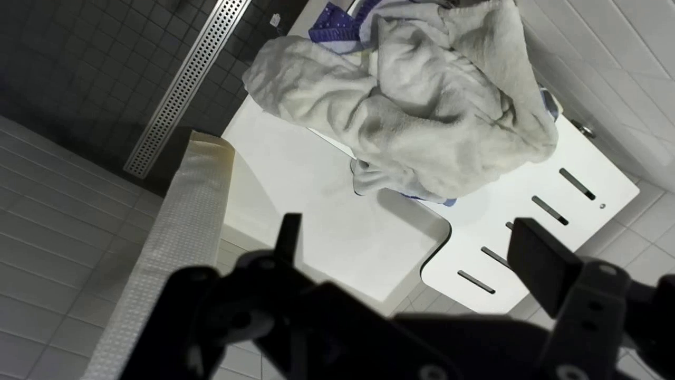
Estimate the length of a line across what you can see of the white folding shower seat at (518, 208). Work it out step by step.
Actual size ≈ 53.8 cm
Endpoints: (430, 285), (592, 144)
Size in the image = sqrt((592 - 430)^2 + (285 - 144)^2) = 215 px
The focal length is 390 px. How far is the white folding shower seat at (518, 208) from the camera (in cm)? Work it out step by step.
Distance from the camera = focal length * actual size / size in the image = 390 * 53.8 / 215 = 97.6 cm
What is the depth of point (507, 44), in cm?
61.4
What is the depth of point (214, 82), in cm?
121.4
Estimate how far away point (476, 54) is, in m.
0.66
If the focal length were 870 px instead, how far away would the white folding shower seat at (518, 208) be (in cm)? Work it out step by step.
Distance from the camera = focal length * actual size / size in the image = 870 * 53.8 / 215 = 217.7 cm
